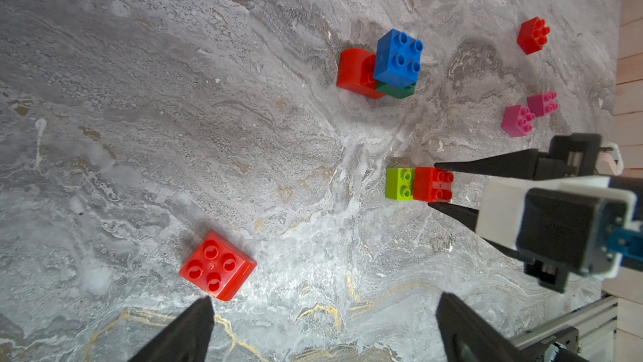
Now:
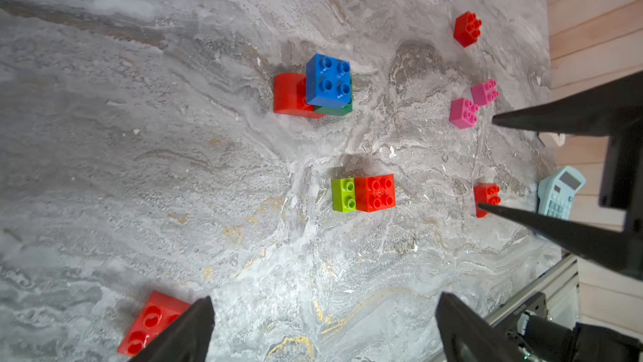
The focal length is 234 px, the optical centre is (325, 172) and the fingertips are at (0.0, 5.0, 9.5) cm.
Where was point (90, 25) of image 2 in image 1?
out of view
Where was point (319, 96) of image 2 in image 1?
[390, 70]
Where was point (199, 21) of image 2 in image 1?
out of view
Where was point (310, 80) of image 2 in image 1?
[383, 54]
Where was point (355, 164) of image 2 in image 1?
[403, 151]
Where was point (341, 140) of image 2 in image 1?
[394, 125]
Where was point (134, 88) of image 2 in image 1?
[221, 40]
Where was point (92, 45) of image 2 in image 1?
out of view
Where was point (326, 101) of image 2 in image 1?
[394, 76]
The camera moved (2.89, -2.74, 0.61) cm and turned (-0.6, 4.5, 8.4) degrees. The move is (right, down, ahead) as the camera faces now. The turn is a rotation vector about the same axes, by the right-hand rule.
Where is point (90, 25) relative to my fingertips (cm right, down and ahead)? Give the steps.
Match in image 1: out of view, so can't triangulate
Depth by eye: about 15.8 cm
Right of the camera: about -15.9 cm
Down from the camera: about -9.4 cm
From the fingertips = (right, down, depth) - fingertips = (-15.9, -9.4, 15.8) - (0.0, 5.0, 9.5) = (-15.9, -14.4, 6.3) cm
Between the fingers? no
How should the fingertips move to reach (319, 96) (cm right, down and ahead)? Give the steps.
Match in image 1: (390, 70)
Lens distortion: small
Without the rotation = (390, 70) rotated by (0.6, -4.5, -8.4) degrees = (355, 62)
Parallax in x = 355 - 319 = 36 px
Pixels from centre = 355 - 325 = 30 px
Depth = (focal length * move right - pixels from centre * move ahead) / parallax = (234 * 2.89 - 30 * 0.61) / 36 = (676.26 - 18.3) / 36 = 657.96 / 36 = 18.3 cm
Right of the camera: about -0.4 cm
Down from the camera: about -5.6 cm
From the fingertips = (right, down, depth) - fingertips = (-0.4, -5.6, 18.3) - (0.0, 5.0, 9.5) = (-0.4, -10.6, 8.8) cm
Between the fingers? no
